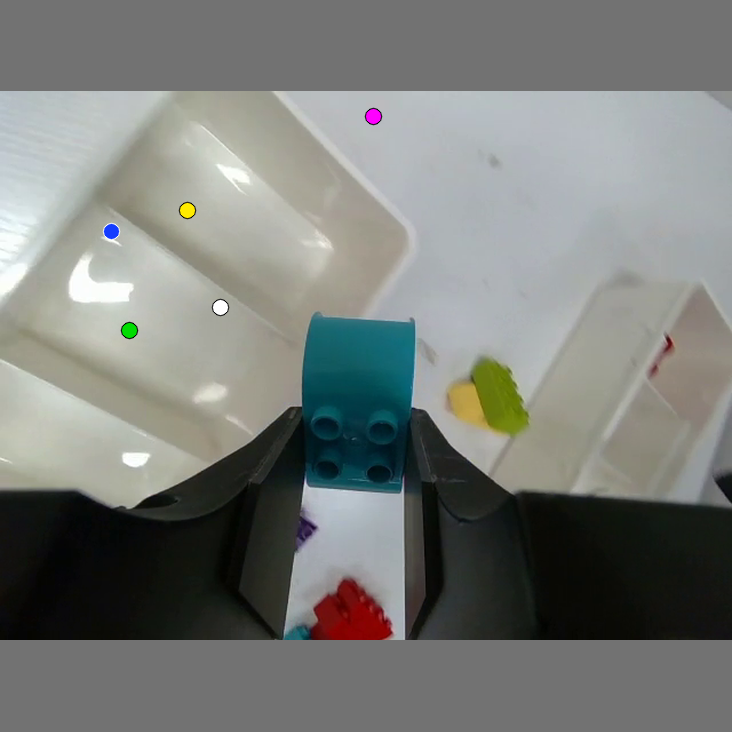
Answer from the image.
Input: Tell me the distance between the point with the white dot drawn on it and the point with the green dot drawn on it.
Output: Looks like 57 millimeters.
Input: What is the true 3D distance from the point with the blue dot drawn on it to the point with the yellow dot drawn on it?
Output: It's about 45 millimeters.
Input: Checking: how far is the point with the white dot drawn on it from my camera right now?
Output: The depth is 301 millimeters.
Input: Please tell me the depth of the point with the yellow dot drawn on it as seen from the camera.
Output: Looks like 279 millimeters.
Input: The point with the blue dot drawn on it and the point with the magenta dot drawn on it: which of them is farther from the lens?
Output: The farther one is the point with the magenta dot drawn on it.
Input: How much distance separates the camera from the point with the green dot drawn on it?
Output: I'd say 280 millimeters.
